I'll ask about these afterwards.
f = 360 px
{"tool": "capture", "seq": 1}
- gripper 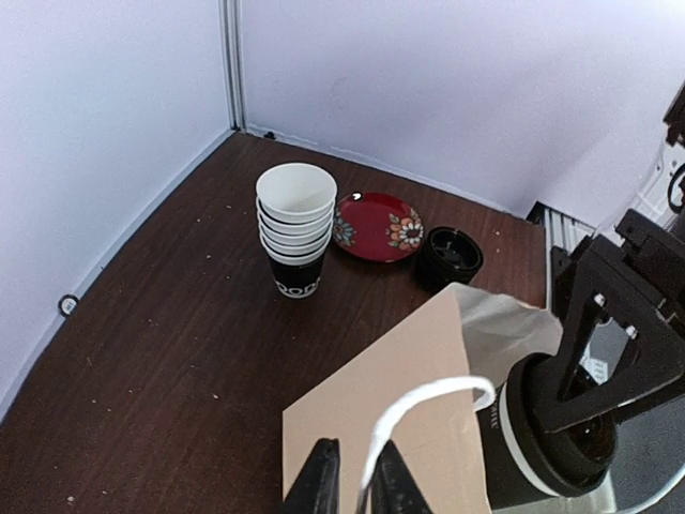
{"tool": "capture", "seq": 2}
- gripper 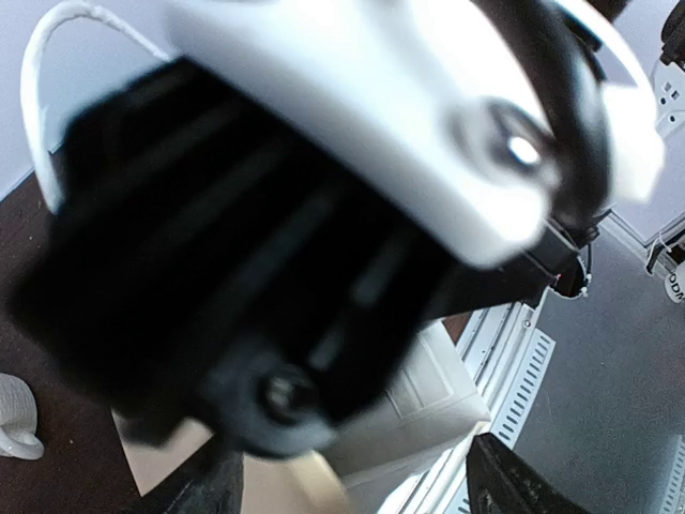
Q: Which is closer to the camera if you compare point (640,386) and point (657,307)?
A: point (640,386)
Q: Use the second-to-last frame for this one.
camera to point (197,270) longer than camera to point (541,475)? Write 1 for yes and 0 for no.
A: 1
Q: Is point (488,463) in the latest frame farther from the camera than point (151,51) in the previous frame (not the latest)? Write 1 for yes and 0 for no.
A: 0
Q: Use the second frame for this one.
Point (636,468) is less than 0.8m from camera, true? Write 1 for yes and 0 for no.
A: 1
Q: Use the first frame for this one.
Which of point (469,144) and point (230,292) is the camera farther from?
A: point (469,144)
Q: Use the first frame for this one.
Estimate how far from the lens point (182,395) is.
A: 0.402m
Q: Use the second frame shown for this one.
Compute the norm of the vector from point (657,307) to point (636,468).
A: 0.293m
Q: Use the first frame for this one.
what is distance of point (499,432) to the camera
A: 0.160m
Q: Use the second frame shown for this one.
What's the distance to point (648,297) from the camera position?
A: 0.496m
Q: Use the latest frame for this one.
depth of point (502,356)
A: 0.413m
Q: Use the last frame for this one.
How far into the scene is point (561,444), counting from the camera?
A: 0.368m
